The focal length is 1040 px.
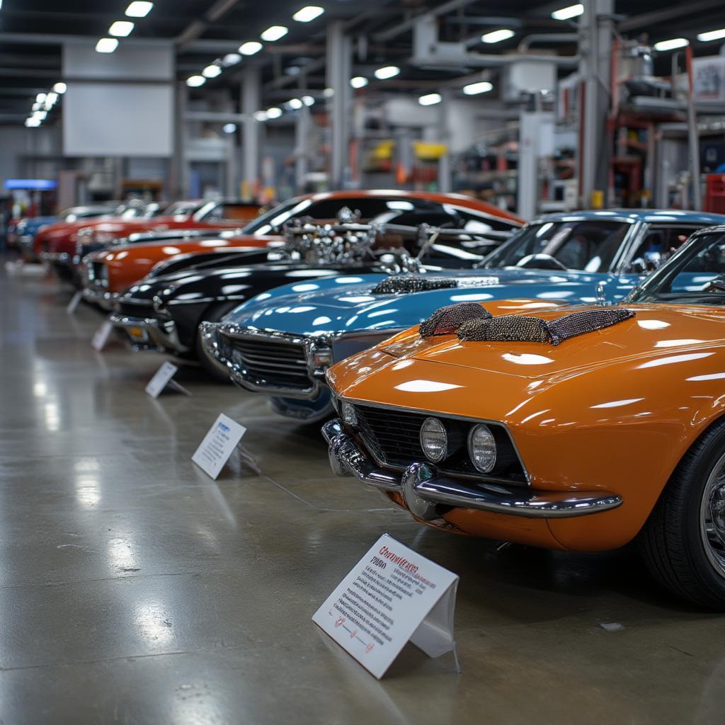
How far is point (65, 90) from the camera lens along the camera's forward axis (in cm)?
2191

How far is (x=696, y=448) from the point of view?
305 cm

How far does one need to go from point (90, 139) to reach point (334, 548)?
1983 cm

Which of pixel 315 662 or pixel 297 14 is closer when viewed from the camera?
pixel 315 662

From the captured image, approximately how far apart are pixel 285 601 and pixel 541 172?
1457 centimetres

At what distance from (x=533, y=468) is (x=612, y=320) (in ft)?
2.52

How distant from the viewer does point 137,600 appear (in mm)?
3369

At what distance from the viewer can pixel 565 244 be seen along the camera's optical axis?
6.09m

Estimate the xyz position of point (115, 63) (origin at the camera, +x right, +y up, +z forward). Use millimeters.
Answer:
(-5313, 6441, 22328)

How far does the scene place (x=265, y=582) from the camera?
354cm

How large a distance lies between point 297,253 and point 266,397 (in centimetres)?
160

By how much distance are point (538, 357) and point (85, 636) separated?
63.3 inches

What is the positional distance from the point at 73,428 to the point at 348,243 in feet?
8.97

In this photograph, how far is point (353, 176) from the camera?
2111 cm

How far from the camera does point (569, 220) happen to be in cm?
618

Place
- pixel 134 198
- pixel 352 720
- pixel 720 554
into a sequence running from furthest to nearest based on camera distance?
pixel 134 198 > pixel 720 554 > pixel 352 720

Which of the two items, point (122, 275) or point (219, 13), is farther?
point (219, 13)

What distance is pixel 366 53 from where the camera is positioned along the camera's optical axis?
2411cm

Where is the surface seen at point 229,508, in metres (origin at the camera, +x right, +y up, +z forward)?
(-0.58, -0.64, 4.52)

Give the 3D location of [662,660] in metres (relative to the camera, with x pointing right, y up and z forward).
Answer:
(0.84, -0.83, 2.89)

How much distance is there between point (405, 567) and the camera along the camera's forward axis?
2.93 meters

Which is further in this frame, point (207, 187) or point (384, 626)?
point (207, 187)

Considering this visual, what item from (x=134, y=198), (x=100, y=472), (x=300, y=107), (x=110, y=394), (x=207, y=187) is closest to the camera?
(x=100, y=472)
